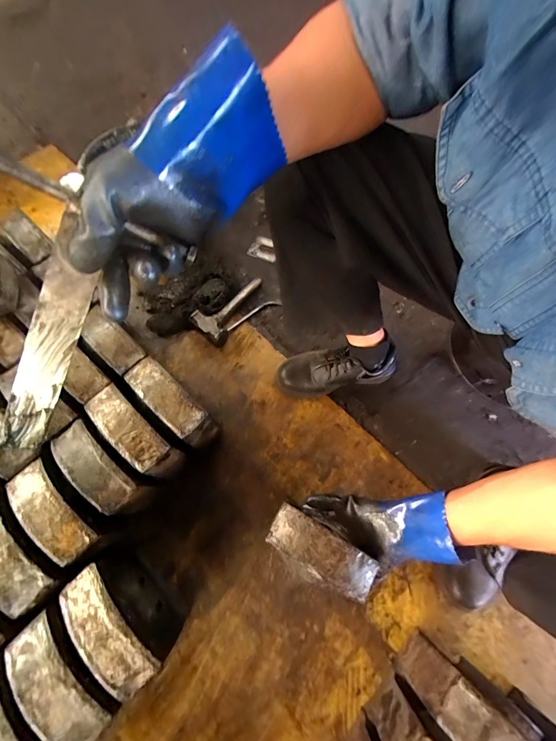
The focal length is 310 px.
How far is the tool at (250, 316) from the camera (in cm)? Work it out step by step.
Opposite edges: (226, 328), (280, 301)
Real size across the line of sight ≈ 15.5 cm
Size in the image = √((280 − 226)² + (328 − 301)²) = 60 px
Distance from the camera = focal length × real size / size in the image = 310 × 15.5 / 60 = 80.1 cm
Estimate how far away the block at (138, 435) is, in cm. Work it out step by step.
Opposite edges: (98, 393), (173, 470)
Real size across the line of sight ≈ 17.9 cm
Size in the image = √((173 − 98)² + (470 − 393)²) = 107 px
Distance from the camera = focal length × real size / size in the image = 310 × 17.9 / 107 = 51.9 cm
